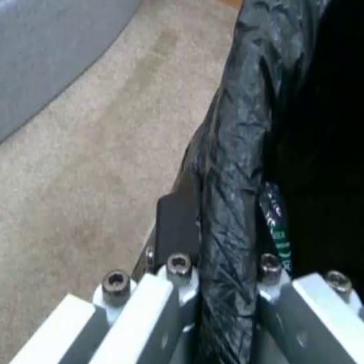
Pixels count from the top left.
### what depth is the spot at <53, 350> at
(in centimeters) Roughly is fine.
7 centimeters

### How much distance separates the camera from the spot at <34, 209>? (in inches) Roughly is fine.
19 inches

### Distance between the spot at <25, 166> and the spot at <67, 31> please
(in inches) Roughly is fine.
8 inches

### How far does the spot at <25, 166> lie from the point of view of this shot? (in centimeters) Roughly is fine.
53 centimeters

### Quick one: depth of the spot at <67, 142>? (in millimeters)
567 millimeters

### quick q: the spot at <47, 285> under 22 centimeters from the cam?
No

